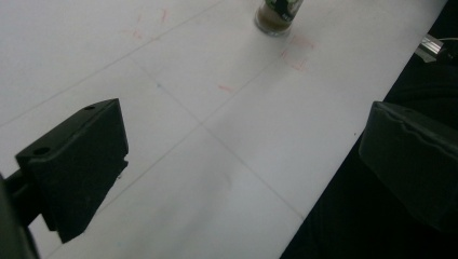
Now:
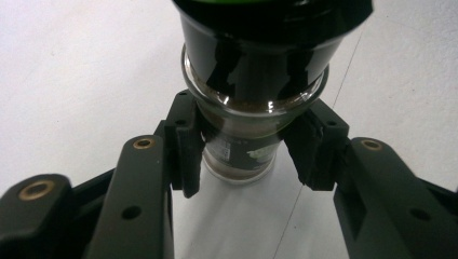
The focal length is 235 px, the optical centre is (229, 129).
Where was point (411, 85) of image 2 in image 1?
out of view
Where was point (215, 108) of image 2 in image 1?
out of view
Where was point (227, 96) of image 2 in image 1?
out of view
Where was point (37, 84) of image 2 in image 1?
out of view
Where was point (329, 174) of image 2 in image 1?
on the gripper
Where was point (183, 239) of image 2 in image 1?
out of view
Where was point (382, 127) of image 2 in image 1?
out of view
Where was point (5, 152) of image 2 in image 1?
out of view
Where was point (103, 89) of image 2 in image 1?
out of view
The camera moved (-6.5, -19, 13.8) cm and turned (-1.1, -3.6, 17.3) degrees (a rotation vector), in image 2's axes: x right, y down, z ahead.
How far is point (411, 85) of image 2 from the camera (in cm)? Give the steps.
Same point in image 1: out of view, so can't triangulate
Depth ≈ 15.7 cm
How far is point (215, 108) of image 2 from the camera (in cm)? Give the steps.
Same point in image 1: out of view, so can't triangulate
Depth ≈ 6.0 cm
